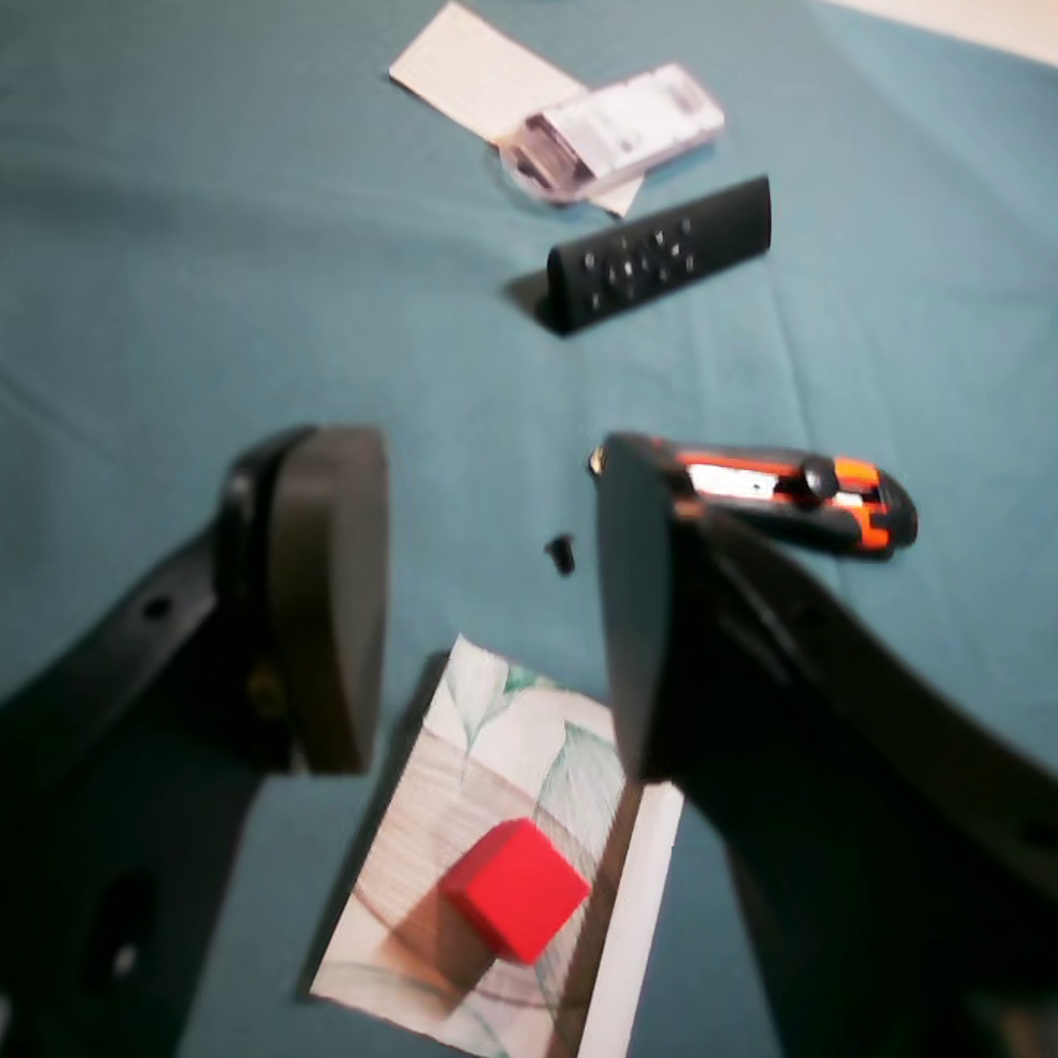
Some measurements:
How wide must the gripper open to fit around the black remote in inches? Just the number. 1.4
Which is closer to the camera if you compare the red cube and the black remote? red cube
